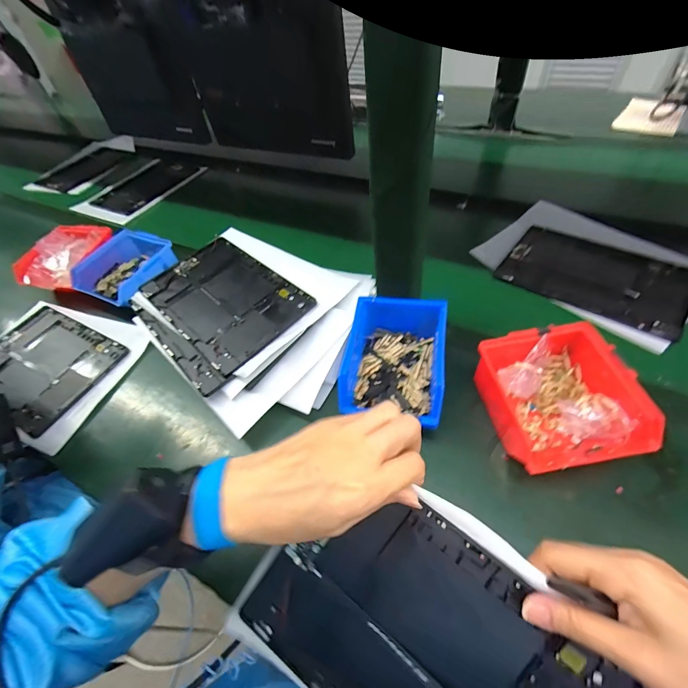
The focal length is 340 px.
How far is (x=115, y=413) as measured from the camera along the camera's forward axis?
0.448 m

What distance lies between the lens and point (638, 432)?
31.6cm

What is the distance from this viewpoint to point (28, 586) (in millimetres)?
207

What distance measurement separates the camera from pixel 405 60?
254 millimetres

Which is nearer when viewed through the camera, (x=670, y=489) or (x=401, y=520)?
(x=401, y=520)

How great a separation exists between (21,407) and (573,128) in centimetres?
119.3

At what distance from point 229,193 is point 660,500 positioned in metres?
1.064

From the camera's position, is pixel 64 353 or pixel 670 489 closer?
pixel 670 489

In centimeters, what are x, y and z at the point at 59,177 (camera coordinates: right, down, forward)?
(-79.1, -46.3, 95.6)

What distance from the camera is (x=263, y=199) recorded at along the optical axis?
1072 mm

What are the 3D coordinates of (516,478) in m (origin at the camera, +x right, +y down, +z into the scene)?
(0.176, 0.137, 0.350)

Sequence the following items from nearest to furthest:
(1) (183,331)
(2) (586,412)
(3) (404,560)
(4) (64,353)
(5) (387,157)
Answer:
(3) (404,560) < (5) (387,157) < (2) (586,412) < (1) (183,331) < (4) (64,353)

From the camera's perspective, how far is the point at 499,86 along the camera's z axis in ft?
2.534

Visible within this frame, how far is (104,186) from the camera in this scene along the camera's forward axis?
880mm

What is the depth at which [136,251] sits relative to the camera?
24.77 inches

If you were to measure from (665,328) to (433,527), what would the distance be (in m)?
0.422

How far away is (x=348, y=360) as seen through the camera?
1.233 feet

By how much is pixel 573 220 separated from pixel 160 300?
675 millimetres

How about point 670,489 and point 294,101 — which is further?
point 294,101

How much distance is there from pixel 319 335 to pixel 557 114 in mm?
885

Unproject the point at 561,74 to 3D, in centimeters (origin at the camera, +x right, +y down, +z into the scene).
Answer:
(125.9, -156.2, 199.2)

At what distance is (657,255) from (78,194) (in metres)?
1.226

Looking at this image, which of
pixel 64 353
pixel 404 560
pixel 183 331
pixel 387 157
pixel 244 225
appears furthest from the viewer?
pixel 244 225
